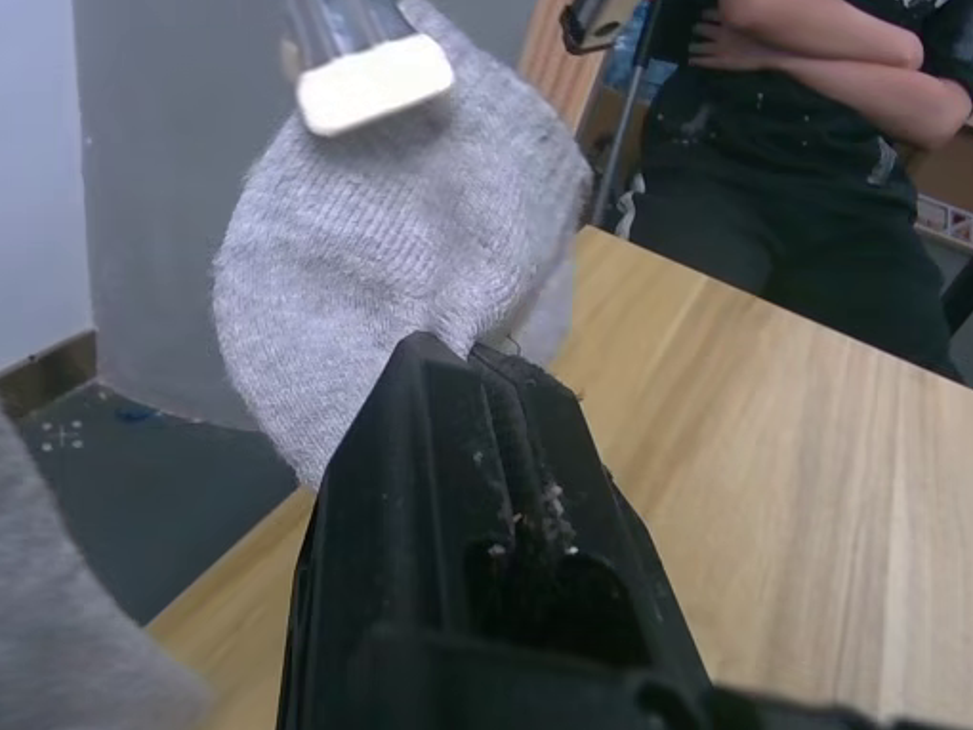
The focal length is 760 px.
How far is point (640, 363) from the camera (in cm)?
43.8
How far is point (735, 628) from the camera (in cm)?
29.1
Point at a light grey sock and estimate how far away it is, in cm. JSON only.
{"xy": [430, 220], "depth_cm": 10.2}
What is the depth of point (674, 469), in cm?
36.0
